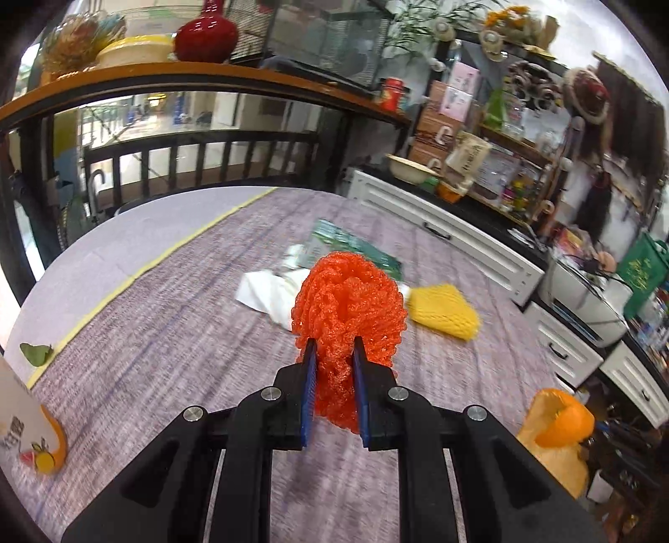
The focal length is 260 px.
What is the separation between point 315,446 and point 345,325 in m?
0.117

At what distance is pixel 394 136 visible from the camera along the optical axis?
45.45 inches

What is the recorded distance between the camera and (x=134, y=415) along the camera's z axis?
0.130 m

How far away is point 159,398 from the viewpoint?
15.1cm

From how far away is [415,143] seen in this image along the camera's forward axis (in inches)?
39.27

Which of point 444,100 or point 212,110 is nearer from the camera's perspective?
point 444,100

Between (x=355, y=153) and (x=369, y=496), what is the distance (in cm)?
153.0

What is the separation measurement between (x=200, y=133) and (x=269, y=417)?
1243mm

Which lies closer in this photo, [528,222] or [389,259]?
[389,259]

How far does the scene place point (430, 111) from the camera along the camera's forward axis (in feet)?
2.904

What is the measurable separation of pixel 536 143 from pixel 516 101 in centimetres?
24.4

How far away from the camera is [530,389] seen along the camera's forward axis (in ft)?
0.793

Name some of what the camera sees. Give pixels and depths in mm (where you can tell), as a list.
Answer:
- small green leaf (37, 353)
- purple-grey woven cloth (167, 334): 200 mm
- orange-red foam net sleeve (349, 305)

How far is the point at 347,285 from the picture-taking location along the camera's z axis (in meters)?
0.118

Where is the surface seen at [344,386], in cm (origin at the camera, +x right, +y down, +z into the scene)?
(0.4, 4.2, 9.6)

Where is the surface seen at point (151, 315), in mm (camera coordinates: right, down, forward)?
(-185, 35, 209)

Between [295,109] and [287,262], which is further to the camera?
[295,109]

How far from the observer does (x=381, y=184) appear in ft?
2.928
